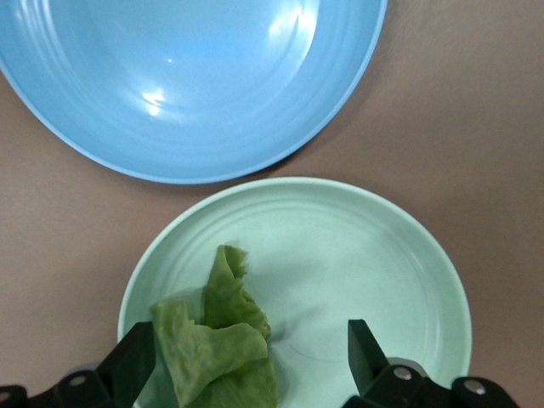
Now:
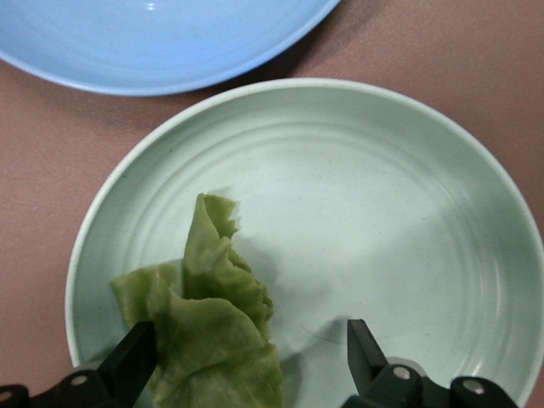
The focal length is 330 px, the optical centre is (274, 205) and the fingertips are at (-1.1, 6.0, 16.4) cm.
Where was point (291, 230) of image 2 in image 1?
[287, 275]
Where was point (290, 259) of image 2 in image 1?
[284, 296]
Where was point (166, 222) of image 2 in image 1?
[191, 265]
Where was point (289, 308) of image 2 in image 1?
[282, 332]
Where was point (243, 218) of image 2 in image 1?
[251, 264]
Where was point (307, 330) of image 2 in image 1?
[295, 349]
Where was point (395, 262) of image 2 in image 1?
[364, 301]
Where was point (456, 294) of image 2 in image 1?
[409, 327]
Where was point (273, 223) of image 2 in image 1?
[273, 269]
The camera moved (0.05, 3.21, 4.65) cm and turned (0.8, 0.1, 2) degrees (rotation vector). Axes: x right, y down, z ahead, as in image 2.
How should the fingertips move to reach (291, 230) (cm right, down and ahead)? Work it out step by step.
Same point in image 1: (287, 275)
Lens distortion: small
With the camera's turn undone = (287, 275) rotated by (-0.8, -0.1, -2) degrees = (289, 279)
Parallax in y = 279 − 230 = 49 px
Pixels from centre = 279 − 205 = 74 px
Depth = (focal length × move down − pixels from centre × move ahead) / parallax = (330 × 3.21 − 74 × 4.65) / 49 = (1059.3 − 344.1) / 49 = 715.2 / 49 = 14.6 cm
Right of the camera = (x − centre x) × depth / focal length = (291 − 274) × 14.6 / 330 = 0.8 cm
Down from the camera = (y − centre y) × depth / focal length = (230 − 205) × 14.6 / 330 = 1.1 cm
Offset = (right, down, depth) − fingertips = (0.8, 1.1, 14.6) − (-1.1, 6.0, 16.4) = (1.9, -4.9, -1.8) cm
Would the fingertips close on that exact spot? no
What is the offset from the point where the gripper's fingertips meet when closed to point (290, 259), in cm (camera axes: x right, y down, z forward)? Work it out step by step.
Same point in image 1: (284, 296)
Lens distortion: small
With the camera's turn undone = (284, 296) rotated by (-0.8, -0.1, -2) degrees = (287, 301)
Parallax in y = 301 − 259 = 42 px
Pixels from centre = 301 − 205 = 96 px
Depth = (focal length × move down − pixels from centre × move ahead) / parallax = (330 × 3.21 − 96 × 4.65) / 42 = (1059.3 − 446.4) / 42 = 612.9 / 42 = 14.6 cm
Right of the camera = (x − centre x) × depth / focal length = (290 − 274) × 14.6 / 330 = 0.7 cm
Down from the camera = (y − centre y) × depth / focal length = (259 − 205) × 14.6 / 330 = 2.4 cm
Offset = (right, down, depth) − fingertips = (0.7, 2.4, 14.6) − (-1.1, 6.0, 16.4) = (1.8, -3.6, -1.8) cm
Would the fingertips close on that exact spot? no
